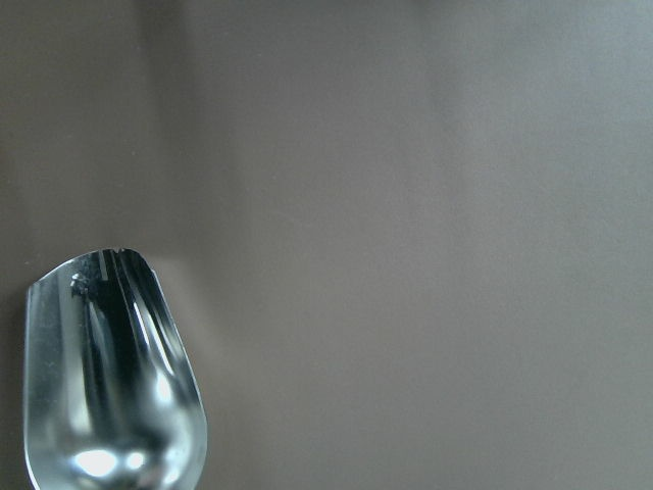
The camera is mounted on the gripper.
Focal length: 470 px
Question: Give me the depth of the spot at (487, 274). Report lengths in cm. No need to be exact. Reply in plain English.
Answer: The depth is 28 cm.

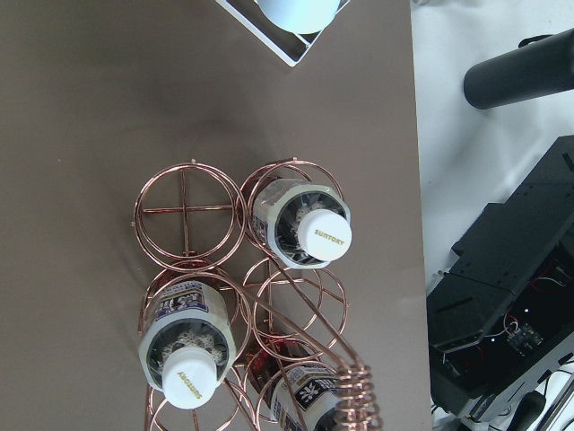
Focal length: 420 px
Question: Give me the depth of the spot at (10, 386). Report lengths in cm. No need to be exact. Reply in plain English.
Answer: The depth is 40 cm.

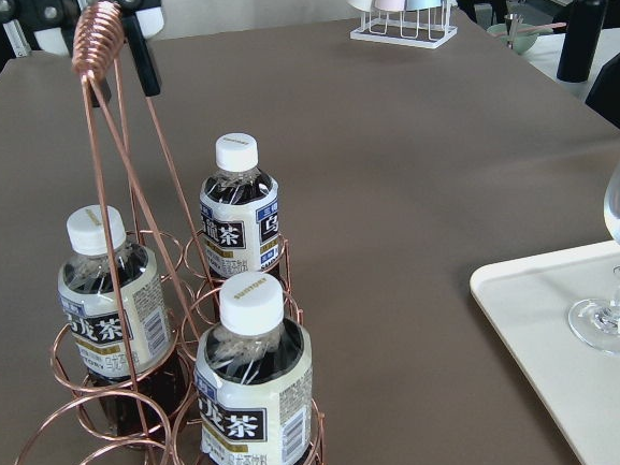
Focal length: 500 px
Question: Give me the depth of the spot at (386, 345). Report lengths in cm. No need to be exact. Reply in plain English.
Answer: The depth is 48 cm.

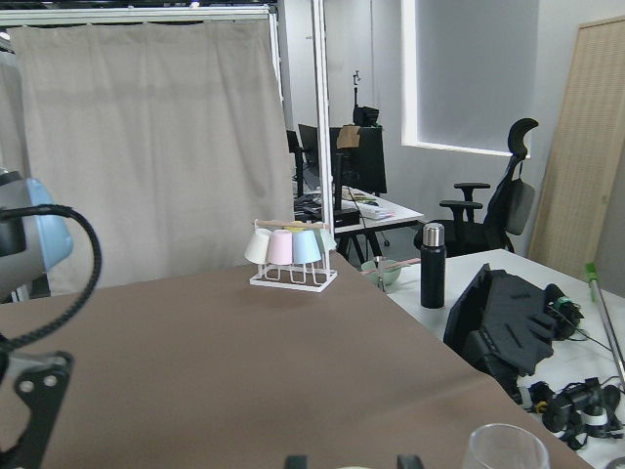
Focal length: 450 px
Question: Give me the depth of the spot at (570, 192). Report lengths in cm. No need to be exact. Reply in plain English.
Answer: The depth is 258 cm.

